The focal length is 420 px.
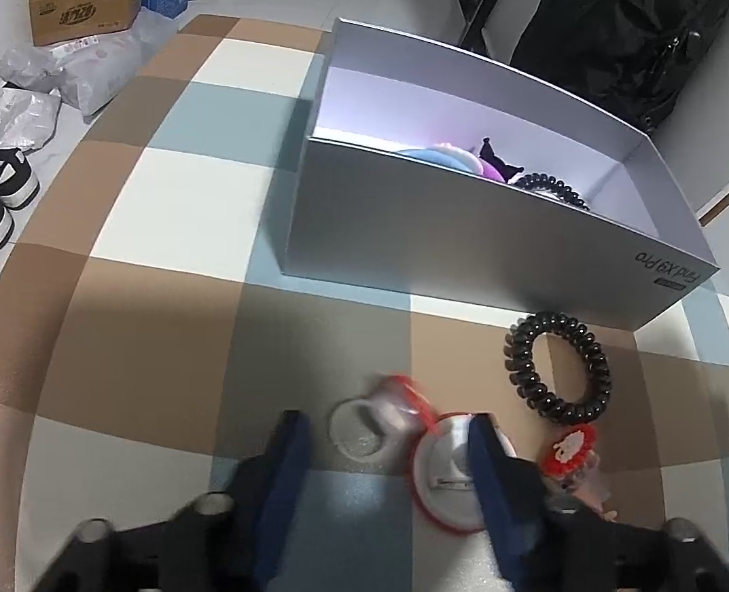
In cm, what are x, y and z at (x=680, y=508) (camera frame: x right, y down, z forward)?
(15.1, 10.0, 13.9)

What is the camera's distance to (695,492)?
0.475ft

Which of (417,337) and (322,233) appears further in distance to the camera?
(417,337)

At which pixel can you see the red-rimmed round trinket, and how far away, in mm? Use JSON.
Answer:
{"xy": [444, 471], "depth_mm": 127}

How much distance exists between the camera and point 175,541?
6.1cm

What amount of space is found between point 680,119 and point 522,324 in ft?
1.625

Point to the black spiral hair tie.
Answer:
(560, 369)

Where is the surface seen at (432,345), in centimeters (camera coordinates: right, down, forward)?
(2.5, 1.8, 15.4)

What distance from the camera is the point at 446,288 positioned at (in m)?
0.159

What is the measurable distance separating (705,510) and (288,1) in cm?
164.3

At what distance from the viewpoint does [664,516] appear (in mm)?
135

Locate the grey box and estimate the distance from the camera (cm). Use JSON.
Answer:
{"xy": [454, 254], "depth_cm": 14.1}

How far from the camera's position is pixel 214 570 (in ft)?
0.185

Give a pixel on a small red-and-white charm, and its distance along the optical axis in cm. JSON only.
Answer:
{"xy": [573, 451], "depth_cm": 12.6}

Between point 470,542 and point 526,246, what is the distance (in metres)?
0.102

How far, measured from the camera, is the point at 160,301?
0.134 m

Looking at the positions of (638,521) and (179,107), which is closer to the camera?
(638,521)

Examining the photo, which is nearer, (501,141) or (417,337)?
(417,337)

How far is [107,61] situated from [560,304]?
0.969 meters

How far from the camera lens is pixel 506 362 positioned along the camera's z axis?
0.157m

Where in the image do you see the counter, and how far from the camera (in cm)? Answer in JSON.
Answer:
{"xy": [128, 281], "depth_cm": 13.4}

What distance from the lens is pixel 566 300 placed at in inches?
6.42
